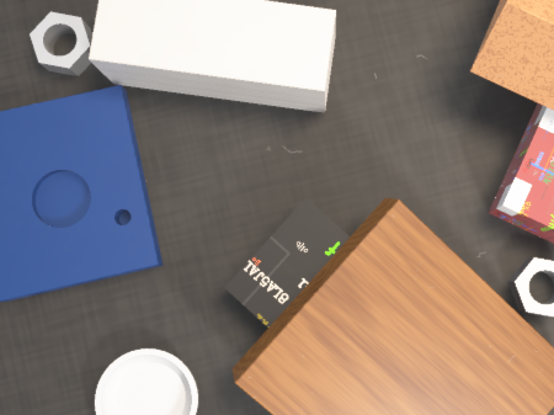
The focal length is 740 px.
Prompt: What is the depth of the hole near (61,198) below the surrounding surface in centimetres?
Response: 0.6 cm

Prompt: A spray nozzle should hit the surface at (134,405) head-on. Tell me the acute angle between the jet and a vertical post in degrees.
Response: 0°

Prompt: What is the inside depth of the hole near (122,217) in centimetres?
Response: 1.1 cm

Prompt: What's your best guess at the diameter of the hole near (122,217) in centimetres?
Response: 1.0 cm

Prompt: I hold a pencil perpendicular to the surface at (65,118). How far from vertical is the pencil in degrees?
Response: 0°

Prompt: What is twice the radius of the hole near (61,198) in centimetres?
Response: 3.5 cm

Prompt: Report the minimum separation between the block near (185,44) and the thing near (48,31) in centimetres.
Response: 1.2 cm

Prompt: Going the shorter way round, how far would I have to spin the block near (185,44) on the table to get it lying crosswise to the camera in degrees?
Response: 8°

